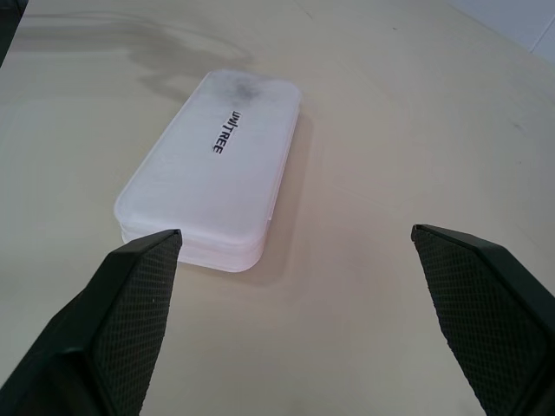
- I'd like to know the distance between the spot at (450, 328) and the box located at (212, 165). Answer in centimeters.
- 13.5 cm.
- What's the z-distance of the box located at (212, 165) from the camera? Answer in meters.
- 0.182 m.
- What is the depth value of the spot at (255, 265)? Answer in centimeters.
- 18.7 cm.
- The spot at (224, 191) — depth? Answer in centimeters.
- 17.0 cm.
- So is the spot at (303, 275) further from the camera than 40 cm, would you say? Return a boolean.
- False
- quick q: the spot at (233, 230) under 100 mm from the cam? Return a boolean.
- False
